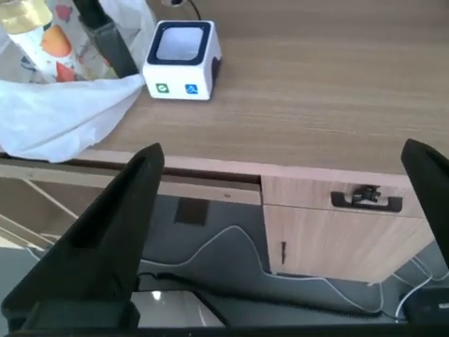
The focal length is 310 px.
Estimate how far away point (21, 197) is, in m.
0.938
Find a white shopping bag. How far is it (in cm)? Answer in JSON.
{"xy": [49, 120], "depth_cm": 40.3}
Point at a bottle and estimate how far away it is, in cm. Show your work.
Location: (24, 15)
Endpoints: (23, 52), (57, 25)
Apparent size = √((57 - 23)² + (52 - 25)²) = 43 px
Real size ≈ 5.7 cm
Depth = focal length · real size / apparent size = 310 · 5.7 / 43 = 41.1 cm
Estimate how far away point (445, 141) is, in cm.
42.6
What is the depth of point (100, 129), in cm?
42.9
